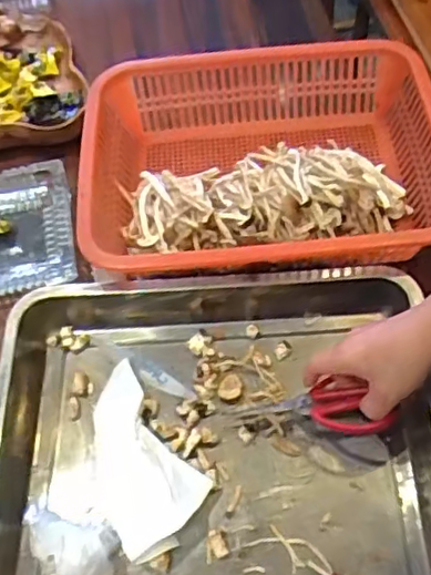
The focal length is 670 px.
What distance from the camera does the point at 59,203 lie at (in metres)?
0.782

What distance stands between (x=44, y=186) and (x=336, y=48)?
0.375m

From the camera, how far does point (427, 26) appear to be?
53.73 inches

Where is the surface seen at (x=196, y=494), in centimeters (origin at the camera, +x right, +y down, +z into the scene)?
(-1.6, 17.5, 58.2)

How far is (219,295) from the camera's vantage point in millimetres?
690

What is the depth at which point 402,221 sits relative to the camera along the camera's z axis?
719 millimetres

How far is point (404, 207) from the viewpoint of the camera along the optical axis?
0.725 metres

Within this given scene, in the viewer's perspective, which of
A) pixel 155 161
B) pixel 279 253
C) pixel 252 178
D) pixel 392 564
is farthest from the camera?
pixel 155 161

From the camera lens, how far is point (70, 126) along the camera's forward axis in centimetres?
82.7

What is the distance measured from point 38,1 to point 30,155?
359 millimetres

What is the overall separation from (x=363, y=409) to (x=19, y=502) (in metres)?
0.328

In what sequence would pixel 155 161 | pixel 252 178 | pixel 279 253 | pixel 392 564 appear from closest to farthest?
pixel 392 564
pixel 279 253
pixel 252 178
pixel 155 161

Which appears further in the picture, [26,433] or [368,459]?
[26,433]

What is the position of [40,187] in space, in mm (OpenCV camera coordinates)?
(-204, -117, 788)

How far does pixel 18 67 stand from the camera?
880 millimetres

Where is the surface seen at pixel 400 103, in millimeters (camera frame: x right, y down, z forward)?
(219, -218, 773)

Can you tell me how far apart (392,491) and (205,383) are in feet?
0.636

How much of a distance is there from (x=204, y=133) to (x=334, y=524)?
1.581ft

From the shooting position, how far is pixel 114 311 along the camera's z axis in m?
0.709

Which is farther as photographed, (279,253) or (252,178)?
(252,178)

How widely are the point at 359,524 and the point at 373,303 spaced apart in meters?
0.212

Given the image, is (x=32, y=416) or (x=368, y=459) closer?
(x=368, y=459)

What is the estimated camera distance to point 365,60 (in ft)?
2.514
